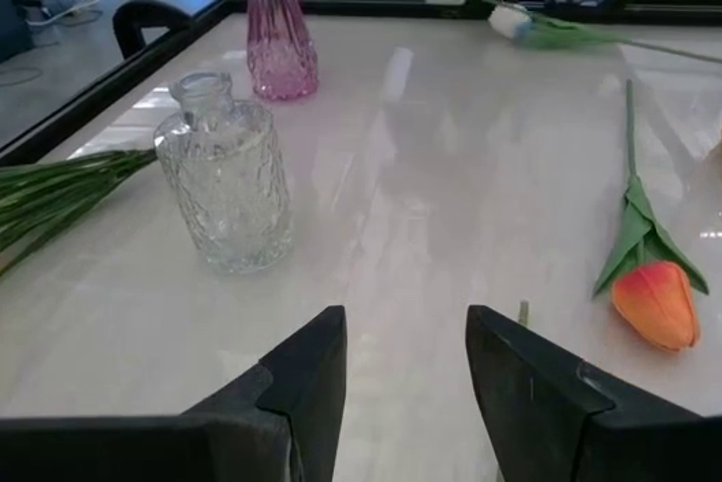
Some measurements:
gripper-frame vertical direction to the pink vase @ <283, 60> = up
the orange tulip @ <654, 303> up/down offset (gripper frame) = down: 4cm
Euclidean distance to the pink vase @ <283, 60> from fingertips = 38cm
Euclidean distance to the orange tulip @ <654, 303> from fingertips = 16cm
